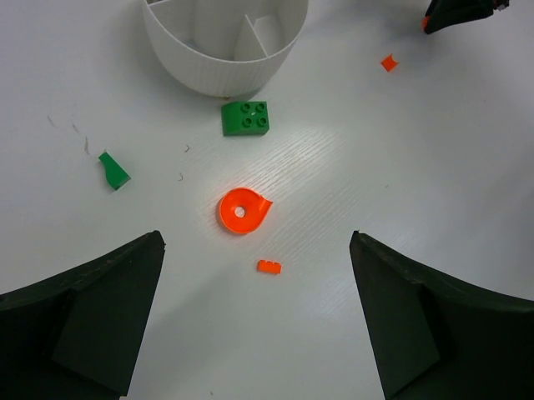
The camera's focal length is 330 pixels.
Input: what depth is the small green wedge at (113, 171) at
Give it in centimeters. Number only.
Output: 31.1
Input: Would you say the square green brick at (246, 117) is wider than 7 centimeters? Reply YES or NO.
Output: NO.
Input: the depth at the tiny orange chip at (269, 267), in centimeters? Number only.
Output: 34.8
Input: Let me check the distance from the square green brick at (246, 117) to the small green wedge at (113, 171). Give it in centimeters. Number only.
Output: 14.2
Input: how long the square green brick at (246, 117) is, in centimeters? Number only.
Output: 5.0
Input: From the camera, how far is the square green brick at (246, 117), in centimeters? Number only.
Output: 34.5
